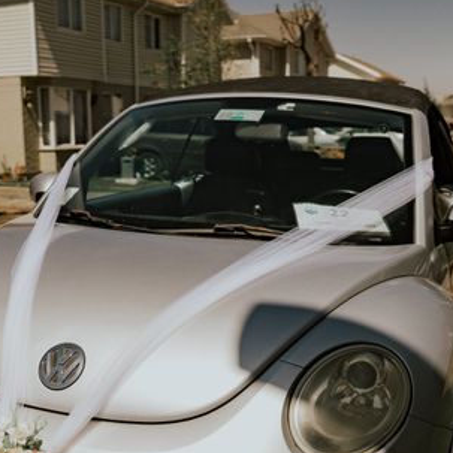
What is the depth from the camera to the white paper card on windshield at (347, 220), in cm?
301.2
